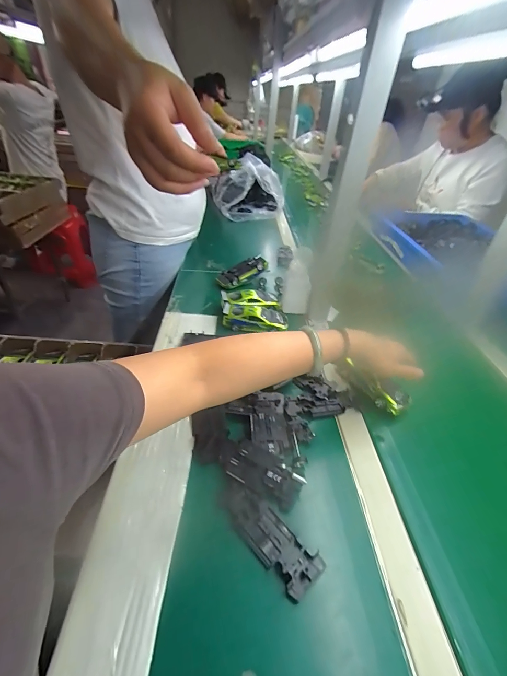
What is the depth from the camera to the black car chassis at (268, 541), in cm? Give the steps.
Edges: (226, 480), (311, 586)
Physical span parallel to the image plane ≈ 14.6 cm
Span in the image = √((311 - 226)² + (586 - 480)²) = 136 px
Focal length ≈ 310 px
Distance = focal length × physical span / span in the image = 310 × 14.6 / 136 = 33.3 cm
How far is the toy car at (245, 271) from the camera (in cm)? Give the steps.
Edges: (218, 286), (266, 261)
Physical span parallel to the image plane ≈ 13.4 cm
Span in the image = √((266 - 218)² + (286 - 261)²) = 54 px
Distance = focal length × physical span / span in the image = 310 × 13.4 / 54 = 76.9 cm
